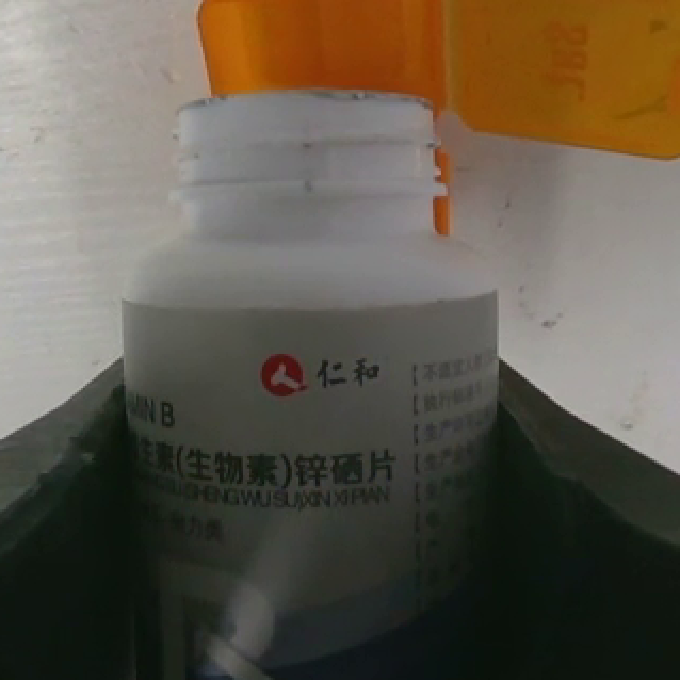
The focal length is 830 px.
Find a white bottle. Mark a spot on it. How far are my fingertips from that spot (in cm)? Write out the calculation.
Where the fingertips would meet: pixel (317, 356), depth ≈ 14.9 cm
White bottle: pixel (310, 337), depth ≈ 9.2 cm
Forward = object depth - fingertip depth = 9.2 - 14.9 = -5.7 cm
Right of the fingertips ≈ 0.0 cm
Down from the fingertips ≈ -0.9 cm
Straight-line distance = √(forward² + right² + down²) = √((-5.7)² + 0.0² + (-0.9)²) = 5.8 cm
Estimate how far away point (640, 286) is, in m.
0.190
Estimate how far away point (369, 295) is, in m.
0.093
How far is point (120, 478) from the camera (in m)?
0.101
